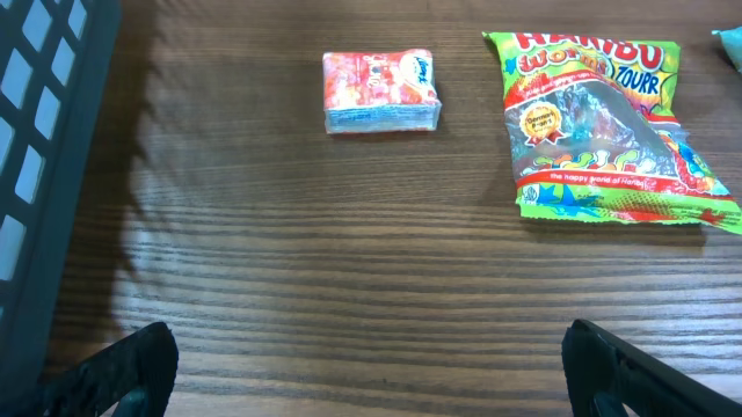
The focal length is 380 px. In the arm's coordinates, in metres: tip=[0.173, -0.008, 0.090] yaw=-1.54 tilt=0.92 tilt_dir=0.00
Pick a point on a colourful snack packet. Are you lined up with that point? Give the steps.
Colourful snack packet: pixel (609, 167)
Going straight down, the gripper lands at: (361, 369)
Error right in the picture ≈ 0.136 m
Error up in the picture ≈ 0.104 m
Picture right, in the arm's axes = (cos(yaw), sin(yaw)) = (cos(-1.54), sin(-1.54)) = (0.031, -1.000)
Picture up, in the arm's axes = (-sin(yaw), cos(yaw)) = (1.000, 0.031)
Move = error right * picture right + error up * picture up = 0.136 * (0.031, -1.000) + 0.104 * (1.000, 0.031) = (0.108, -0.133) m
Goal = tip + move = (0.173, -0.008) + (0.108, -0.133) = (0.281, -0.141) m
Distance to move = sqrt(0.108^2 + (-0.133)^2) = 0.171 m
Lined up (within 0.02 m)? 0.171 >= 0.02, so no
